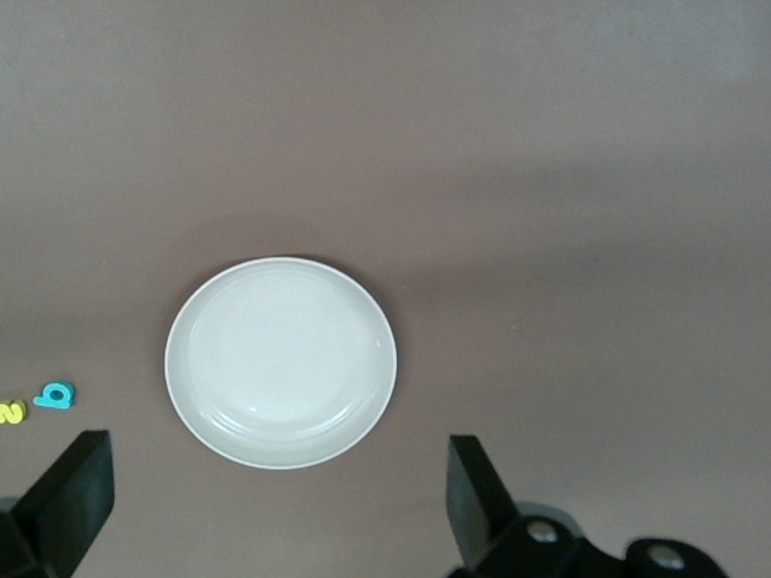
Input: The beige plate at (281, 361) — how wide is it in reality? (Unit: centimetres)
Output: 20.1
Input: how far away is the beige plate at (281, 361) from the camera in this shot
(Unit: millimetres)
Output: 514
